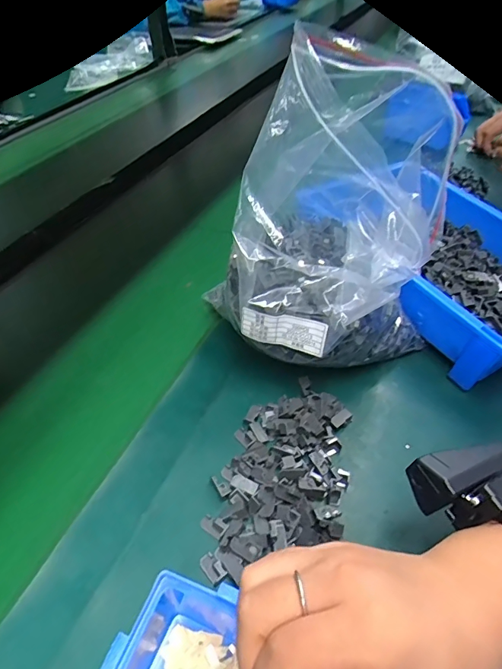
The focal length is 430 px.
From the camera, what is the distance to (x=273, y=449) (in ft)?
1.170

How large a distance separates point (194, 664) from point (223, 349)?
26.1 cm

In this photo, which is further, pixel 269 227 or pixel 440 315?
pixel 440 315

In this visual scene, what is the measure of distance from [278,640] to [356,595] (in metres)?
0.035

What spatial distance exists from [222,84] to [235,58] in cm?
11.8

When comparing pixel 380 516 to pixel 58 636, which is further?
pixel 380 516

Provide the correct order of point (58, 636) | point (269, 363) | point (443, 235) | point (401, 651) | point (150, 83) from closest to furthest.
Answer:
point (401, 651), point (58, 636), point (269, 363), point (443, 235), point (150, 83)

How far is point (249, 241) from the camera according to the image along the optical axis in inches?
13.89

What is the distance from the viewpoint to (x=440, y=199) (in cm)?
36.4

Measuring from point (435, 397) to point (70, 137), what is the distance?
0.861 meters

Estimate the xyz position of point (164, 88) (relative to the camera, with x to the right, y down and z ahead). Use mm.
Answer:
(-254, -724, 1260)

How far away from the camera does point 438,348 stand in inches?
17.56

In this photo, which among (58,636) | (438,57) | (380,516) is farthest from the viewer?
(438,57)

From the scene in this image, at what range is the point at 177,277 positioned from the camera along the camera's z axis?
552mm

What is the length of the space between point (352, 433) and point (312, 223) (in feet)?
0.722

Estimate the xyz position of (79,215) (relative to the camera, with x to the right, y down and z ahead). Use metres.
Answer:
(-0.280, -0.194, 0.700)

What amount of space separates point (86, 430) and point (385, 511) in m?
0.268

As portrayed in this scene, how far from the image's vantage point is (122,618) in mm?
283

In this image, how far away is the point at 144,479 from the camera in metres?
0.346

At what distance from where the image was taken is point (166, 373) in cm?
42.7

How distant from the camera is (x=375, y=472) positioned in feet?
1.182

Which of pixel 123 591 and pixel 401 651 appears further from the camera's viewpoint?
pixel 123 591

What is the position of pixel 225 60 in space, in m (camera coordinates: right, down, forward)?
(-0.096, -1.028, 1.606)
